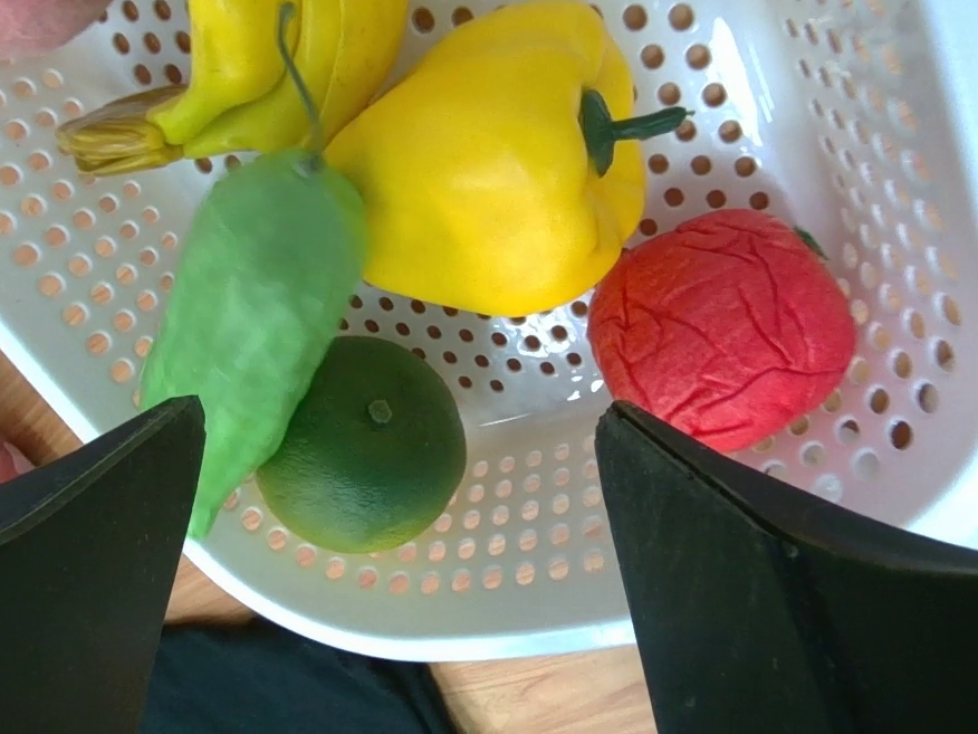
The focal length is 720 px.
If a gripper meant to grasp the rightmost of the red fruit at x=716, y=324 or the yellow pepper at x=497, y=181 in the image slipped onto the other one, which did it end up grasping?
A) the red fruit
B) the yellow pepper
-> B)
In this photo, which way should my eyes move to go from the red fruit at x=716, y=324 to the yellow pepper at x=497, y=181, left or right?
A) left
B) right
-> A)
